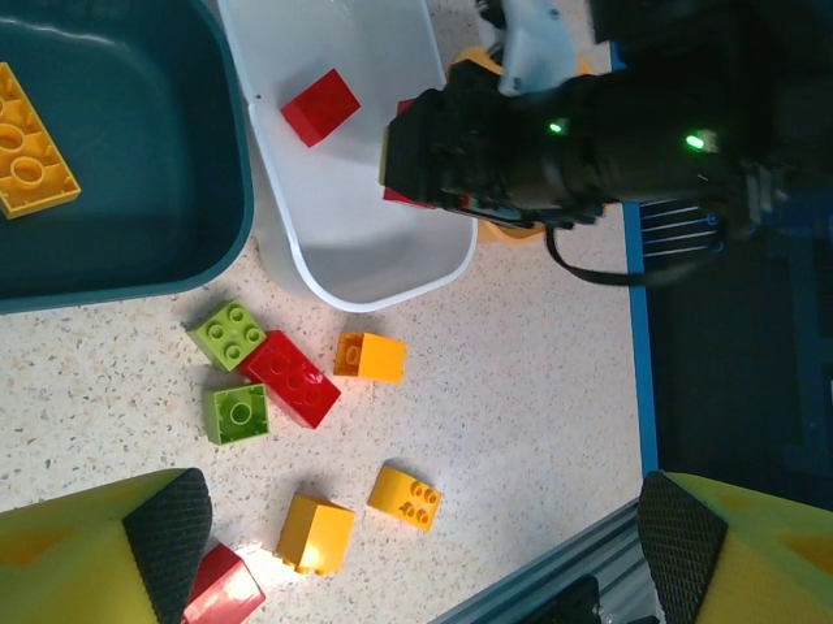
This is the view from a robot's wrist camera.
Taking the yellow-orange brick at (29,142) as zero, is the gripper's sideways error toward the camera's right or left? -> right
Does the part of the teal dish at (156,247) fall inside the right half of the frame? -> no
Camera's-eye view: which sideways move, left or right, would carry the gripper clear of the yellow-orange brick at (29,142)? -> right
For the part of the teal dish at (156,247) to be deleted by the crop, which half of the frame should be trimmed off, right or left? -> left
